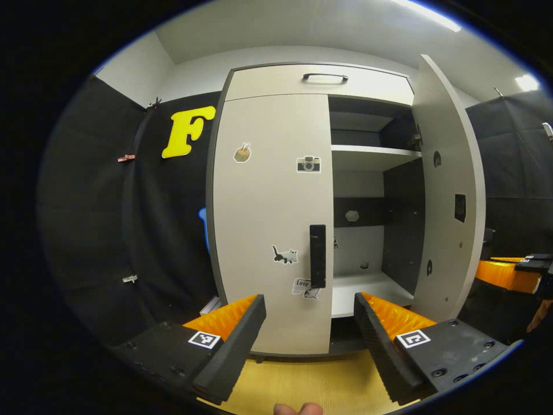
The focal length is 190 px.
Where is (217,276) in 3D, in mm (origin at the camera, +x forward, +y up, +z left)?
(383, -176, 142)

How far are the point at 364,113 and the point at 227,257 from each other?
0.571 m

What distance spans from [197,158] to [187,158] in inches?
2.40

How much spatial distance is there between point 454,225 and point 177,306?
124.5 cm

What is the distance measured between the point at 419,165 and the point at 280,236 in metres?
0.408

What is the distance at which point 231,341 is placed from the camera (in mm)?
74

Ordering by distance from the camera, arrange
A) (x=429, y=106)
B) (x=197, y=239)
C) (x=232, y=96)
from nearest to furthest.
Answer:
(x=429, y=106) < (x=232, y=96) < (x=197, y=239)

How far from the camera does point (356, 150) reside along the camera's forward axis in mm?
378

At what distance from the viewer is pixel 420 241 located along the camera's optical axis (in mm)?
365

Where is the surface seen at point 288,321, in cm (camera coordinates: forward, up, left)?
(37.3, -31.9, -1.5)

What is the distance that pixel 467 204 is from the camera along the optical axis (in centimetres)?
19.3

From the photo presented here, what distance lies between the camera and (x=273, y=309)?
376 millimetres

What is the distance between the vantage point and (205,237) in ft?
2.613

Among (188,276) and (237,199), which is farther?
(188,276)

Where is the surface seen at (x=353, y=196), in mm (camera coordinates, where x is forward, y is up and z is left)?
(638, 46, -283)

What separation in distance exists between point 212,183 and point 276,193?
0.142 metres

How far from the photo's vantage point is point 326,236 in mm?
352

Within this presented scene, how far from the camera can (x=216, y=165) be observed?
1.244 ft

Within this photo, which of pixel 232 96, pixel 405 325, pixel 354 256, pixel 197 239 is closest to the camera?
pixel 405 325

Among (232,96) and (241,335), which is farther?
(232,96)

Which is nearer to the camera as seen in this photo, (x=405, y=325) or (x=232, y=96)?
(x=405, y=325)

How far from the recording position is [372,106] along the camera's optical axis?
378 mm

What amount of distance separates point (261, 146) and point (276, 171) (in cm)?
7.1
